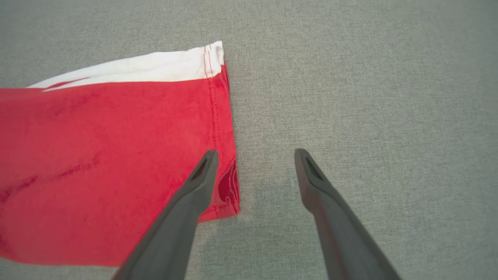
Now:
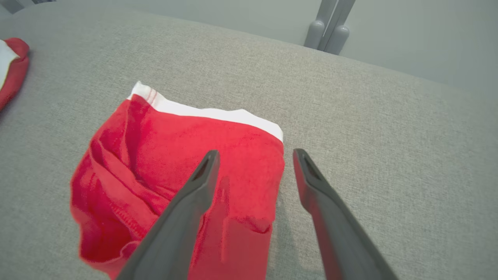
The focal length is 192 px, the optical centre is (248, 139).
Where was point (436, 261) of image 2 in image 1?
[311, 123]
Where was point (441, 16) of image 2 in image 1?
out of view
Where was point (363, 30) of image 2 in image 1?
out of view
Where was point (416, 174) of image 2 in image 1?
[280, 46]
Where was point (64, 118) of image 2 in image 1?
out of view
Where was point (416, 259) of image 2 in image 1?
[289, 127]
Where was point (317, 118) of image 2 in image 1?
[168, 26]
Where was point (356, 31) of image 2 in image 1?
out of view
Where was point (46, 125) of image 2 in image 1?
out of view
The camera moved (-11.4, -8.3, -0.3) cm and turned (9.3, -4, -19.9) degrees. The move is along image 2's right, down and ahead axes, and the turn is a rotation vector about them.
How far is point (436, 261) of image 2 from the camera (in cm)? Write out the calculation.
Match in image 1: (311, 123)
Lens distortion: too large to triangulate
Depth ≈ 17.4 cm
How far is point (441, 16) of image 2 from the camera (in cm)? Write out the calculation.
Match in image 1: out of view, so can't triangulate
Depth ≈ 40.4 cm
